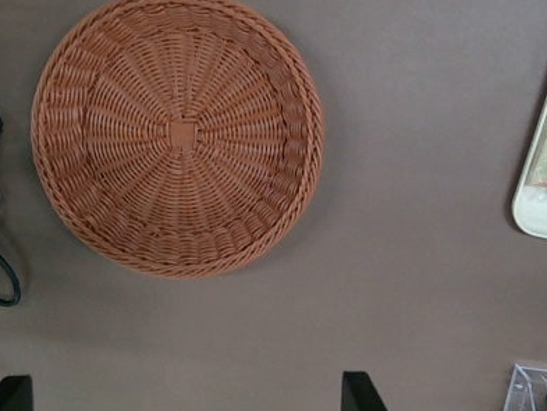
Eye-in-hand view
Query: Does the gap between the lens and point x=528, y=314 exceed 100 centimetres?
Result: no
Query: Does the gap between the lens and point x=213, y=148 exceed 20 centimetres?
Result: yes
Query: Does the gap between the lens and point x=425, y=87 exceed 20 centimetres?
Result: yes
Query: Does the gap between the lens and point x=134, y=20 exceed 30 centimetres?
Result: yes
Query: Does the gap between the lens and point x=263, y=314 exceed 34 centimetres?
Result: yes
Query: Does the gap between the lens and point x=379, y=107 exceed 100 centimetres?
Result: no
